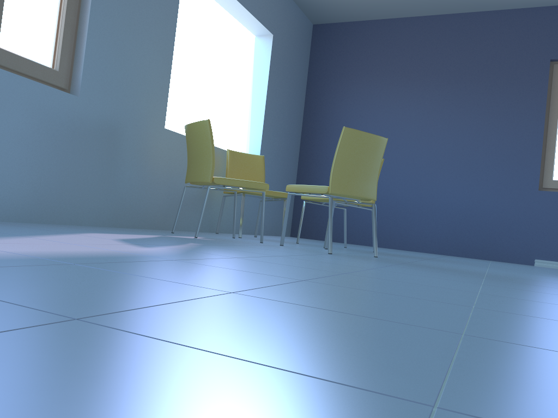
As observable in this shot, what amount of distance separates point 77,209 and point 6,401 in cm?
261

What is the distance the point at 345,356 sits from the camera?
0.51m

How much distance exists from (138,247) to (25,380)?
4.43 feet

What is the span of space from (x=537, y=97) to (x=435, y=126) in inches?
37.9

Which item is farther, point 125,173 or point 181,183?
point 181,183

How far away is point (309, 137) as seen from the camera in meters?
5.57

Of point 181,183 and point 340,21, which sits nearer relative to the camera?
point 181,183

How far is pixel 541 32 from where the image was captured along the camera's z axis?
4.66 metres

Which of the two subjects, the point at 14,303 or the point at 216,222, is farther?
the point at 216,222

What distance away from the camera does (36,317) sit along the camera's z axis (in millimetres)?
532

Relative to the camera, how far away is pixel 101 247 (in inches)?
58.6

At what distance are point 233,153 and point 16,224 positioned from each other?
1.99m

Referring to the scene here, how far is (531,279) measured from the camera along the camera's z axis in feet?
7.48

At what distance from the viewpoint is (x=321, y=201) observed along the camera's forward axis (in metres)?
3.64

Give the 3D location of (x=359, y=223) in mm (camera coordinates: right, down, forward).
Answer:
(874, 163, 5253)

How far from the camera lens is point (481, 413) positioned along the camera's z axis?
1.25ft

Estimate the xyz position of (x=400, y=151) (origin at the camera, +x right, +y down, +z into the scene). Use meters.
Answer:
(1.29, -0.62, 5.13)

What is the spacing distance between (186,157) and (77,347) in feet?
10.7

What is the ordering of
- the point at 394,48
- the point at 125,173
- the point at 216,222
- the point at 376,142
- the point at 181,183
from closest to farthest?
the point at 376,142, the point at 125,173, the point at 181,183, the point at 216,222, the point at 394,48

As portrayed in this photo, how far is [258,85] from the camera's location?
15.7 feet

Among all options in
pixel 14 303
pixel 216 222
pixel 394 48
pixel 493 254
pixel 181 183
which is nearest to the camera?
pixel 14 303

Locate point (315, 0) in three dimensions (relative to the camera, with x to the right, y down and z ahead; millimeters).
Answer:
(384, -2183, 5047)

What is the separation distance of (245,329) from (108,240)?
1372 millimetres
